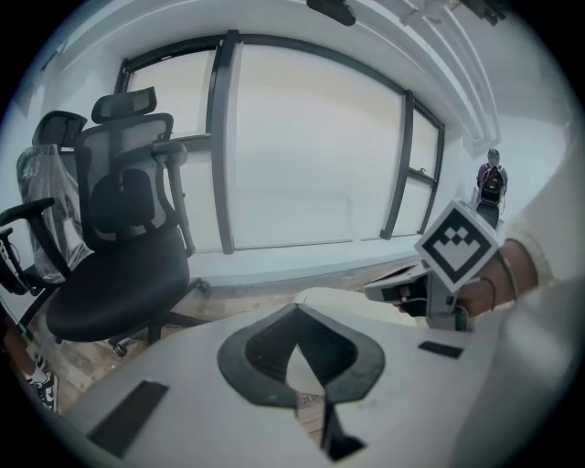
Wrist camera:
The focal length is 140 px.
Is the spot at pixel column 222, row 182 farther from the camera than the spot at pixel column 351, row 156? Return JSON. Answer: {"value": false}
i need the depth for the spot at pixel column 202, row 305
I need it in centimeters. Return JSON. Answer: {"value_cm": 67.8}
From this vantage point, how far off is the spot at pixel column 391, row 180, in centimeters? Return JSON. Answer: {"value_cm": 124.3}
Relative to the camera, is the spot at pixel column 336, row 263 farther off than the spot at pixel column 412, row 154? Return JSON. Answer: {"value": false}
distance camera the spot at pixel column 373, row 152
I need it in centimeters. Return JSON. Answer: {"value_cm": 107.0}
